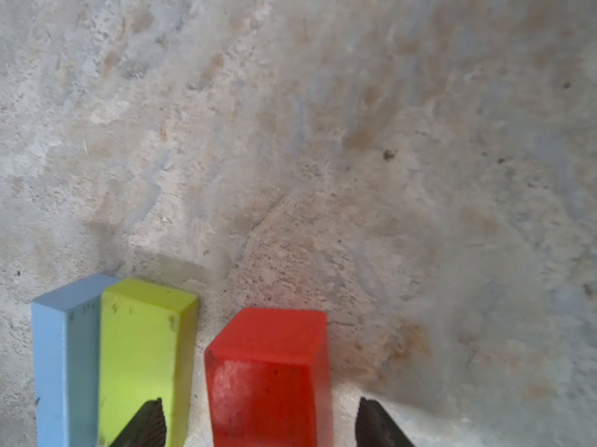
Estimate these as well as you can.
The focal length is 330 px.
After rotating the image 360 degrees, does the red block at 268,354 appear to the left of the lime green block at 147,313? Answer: no
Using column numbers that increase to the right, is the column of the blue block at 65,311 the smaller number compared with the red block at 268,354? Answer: yes
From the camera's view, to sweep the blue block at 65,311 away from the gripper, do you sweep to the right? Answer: no
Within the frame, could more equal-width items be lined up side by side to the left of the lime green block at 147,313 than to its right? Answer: no
